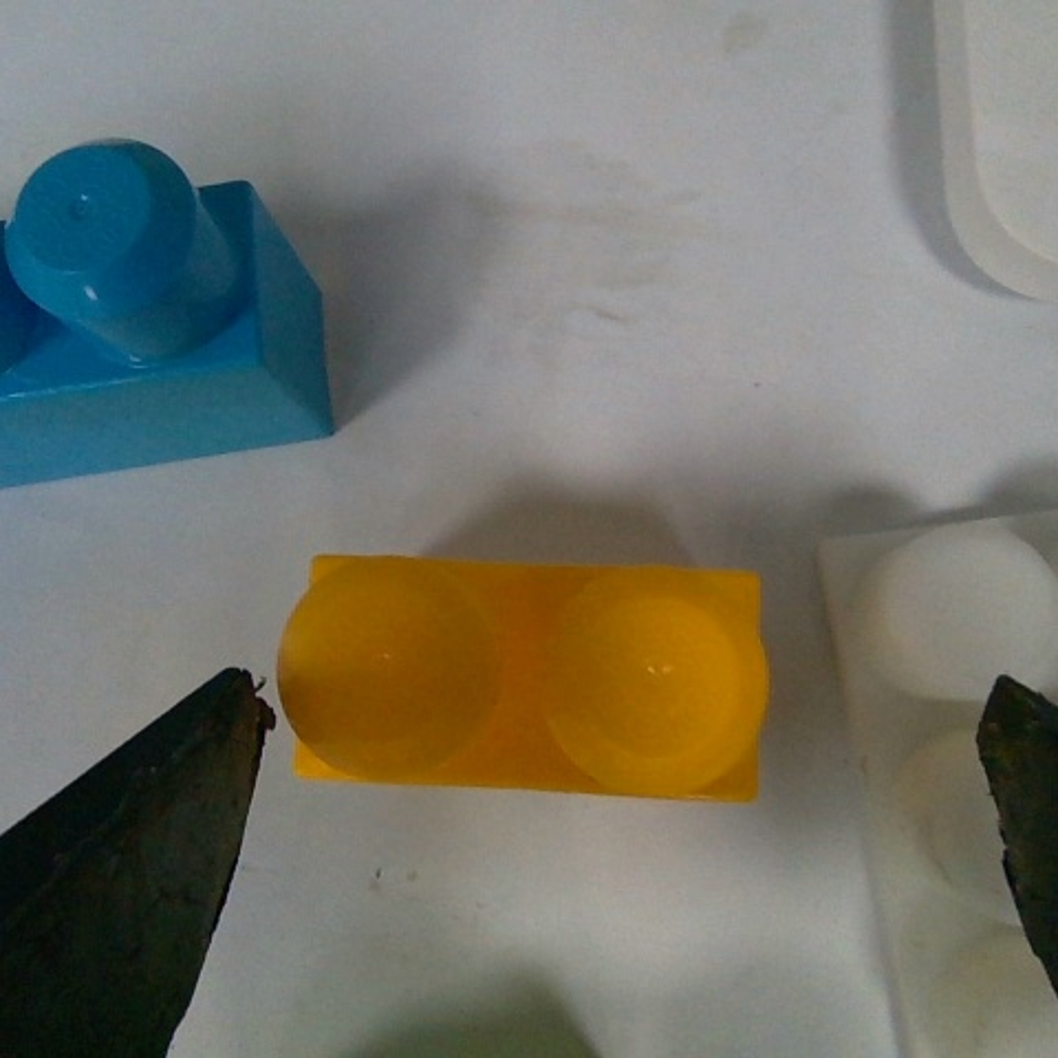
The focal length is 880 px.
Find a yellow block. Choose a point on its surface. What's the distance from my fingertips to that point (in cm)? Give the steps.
Where the fingertips would meet: at (616, 701), depth ≈ 10.2 cm
Yellow block: at (428, 671), depth ≈ 10.4 cm
Forward = object depth - fingertip depth = 10.4 - 10.2 = 0.2 cm
Right of the fingertips ≈ -2.2 cm
Down from the fingertips ≈ -0.3 cm
Total distance = √(forward² + right² + down²) = √(0.2² + (-2.2)² + (-0.3)²) = 2.2 cm
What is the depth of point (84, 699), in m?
0.163
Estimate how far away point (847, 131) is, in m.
0.186
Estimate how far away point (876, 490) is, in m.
0.167
